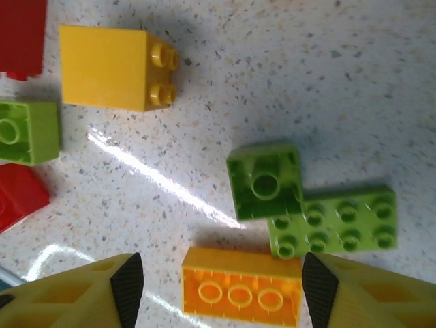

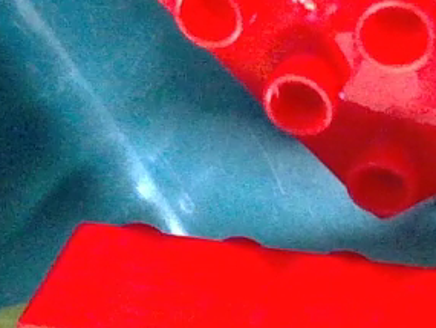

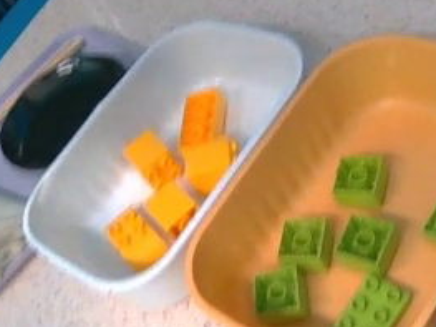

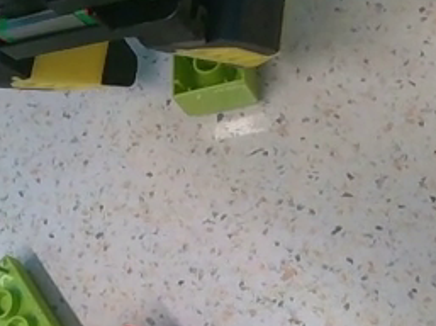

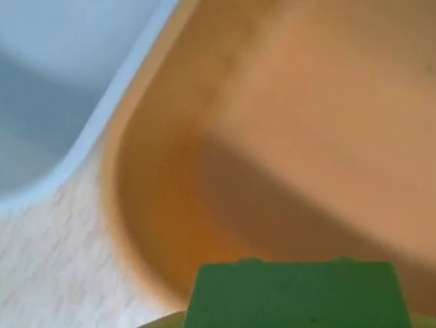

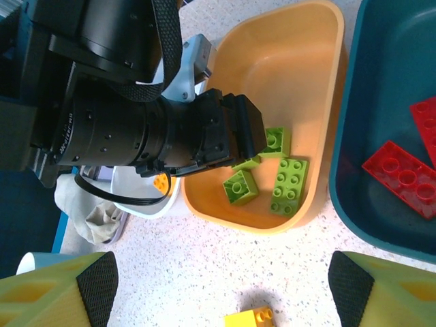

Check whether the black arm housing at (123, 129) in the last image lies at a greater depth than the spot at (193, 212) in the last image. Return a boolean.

False

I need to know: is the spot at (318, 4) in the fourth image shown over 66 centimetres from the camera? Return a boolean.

False

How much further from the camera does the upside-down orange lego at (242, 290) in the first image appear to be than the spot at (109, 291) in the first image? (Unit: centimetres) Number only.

7.5

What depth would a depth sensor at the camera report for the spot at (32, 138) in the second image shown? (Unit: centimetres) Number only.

11.8

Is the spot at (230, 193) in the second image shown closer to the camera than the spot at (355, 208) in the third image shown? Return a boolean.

True

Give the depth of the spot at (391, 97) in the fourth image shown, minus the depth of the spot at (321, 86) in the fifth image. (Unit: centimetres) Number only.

5.9

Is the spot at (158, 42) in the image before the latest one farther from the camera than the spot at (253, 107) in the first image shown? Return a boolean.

True

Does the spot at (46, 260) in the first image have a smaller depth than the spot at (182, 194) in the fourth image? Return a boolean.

True

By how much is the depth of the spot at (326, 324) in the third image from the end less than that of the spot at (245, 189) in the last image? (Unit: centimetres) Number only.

7.1

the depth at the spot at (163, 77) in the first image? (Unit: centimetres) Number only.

12.2

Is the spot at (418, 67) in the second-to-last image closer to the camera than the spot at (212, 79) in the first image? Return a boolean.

False

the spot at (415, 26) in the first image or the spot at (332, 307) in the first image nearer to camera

spot at (332, 307) in the first image

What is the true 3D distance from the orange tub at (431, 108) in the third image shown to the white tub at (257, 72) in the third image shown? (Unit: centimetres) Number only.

15.6

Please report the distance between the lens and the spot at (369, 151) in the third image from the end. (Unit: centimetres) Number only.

26.5

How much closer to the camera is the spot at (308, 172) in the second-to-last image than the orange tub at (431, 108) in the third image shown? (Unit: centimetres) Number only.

27.9

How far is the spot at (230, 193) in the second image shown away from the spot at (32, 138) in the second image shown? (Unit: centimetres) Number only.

4.0

